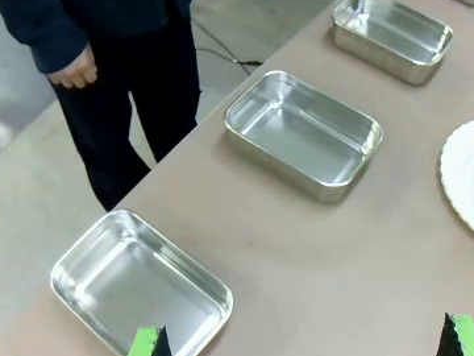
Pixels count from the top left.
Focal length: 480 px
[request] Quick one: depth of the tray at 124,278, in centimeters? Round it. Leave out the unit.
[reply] 53
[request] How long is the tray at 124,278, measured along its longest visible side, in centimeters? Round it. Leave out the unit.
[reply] 18
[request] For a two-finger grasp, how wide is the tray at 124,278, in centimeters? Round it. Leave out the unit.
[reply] 13
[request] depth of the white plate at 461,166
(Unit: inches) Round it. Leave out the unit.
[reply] 24
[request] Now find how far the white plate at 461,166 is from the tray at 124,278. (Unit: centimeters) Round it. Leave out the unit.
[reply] 46
